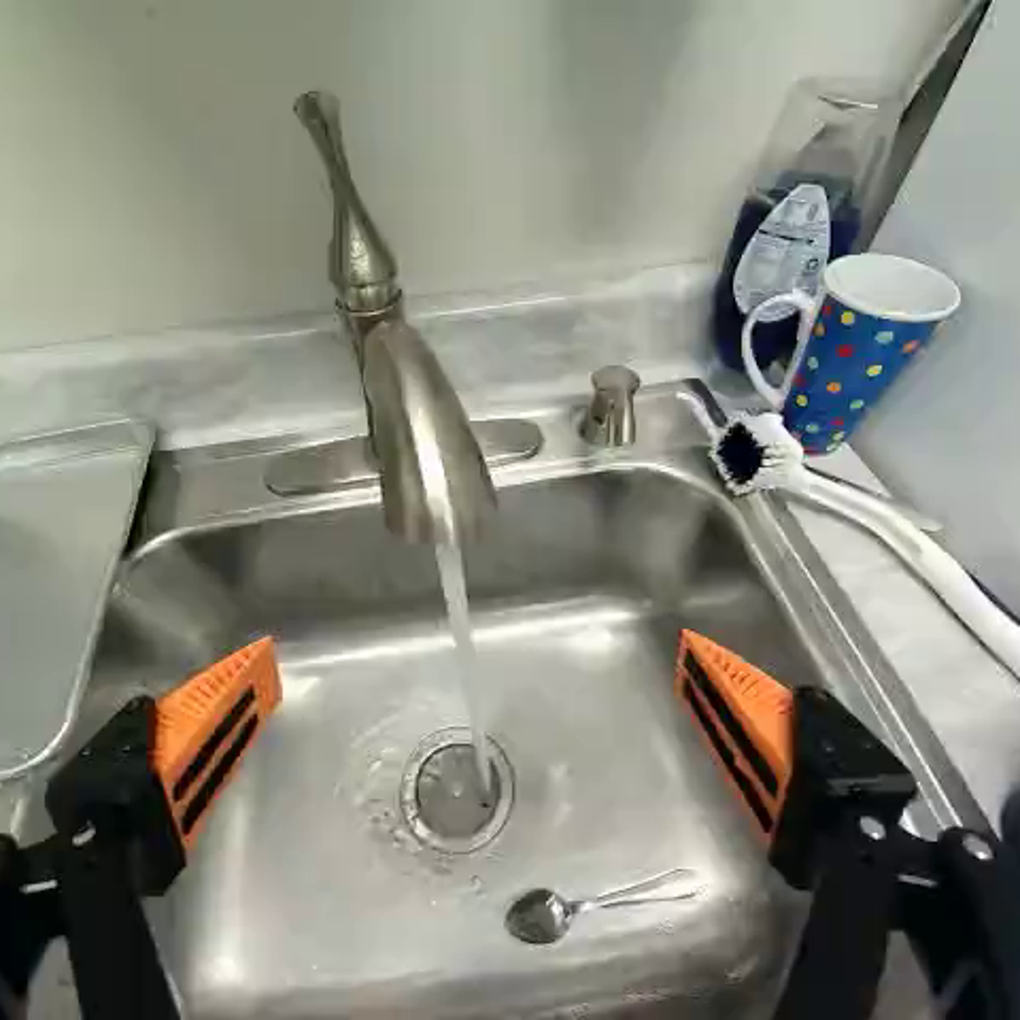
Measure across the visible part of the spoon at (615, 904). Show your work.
Physical span ≈ 16.7 cm
Edge pixels: (505, 921), (697, 893)
Span in the image = √((697 - 505)² + (921 - 893)²) = 194 px
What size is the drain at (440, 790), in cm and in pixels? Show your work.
Physical span ≈ 10.9 cm
Edge pixels: (402, 790), (511, 790)
Span in the image = 511 - 402 = 109 px
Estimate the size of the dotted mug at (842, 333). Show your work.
Physical span ≈ 9.7 cm
Edge pixels: (792, 291), (893, 376)
Span in the image = √((893 - 792)² + (376 - 291)²) = 132 px
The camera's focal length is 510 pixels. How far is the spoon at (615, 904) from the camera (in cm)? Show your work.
Depth = focal length · physical span / span in the image = 510 · 16.7 / 194 = 43.9 cm
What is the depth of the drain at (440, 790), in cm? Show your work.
Depth = focal length · physical span / span in the image = 510 · 10.9 / 109 = 51.0 cm
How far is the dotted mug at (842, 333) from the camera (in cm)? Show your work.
Depth = focal length · physical span / span in the image = 510 · 9.7 / 132 = 37.5 cm
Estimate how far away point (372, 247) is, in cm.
33.0
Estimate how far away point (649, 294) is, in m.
0.478
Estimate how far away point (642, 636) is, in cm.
56.1
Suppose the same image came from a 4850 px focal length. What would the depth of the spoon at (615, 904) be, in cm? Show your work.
Depth = focal length · physical span / span in the image = 4850 · 16.7 / 194 = 417.5 cm
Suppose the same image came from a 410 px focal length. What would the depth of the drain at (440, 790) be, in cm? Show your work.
Depth = focal length · physical span / span in the image = 410 · 10.9 / 109 = 41.0 cm
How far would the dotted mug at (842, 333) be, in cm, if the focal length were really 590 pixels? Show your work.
Depth = focal length · physical span / span in the image = 590 · 9.7 / 132 = 43.4 cm
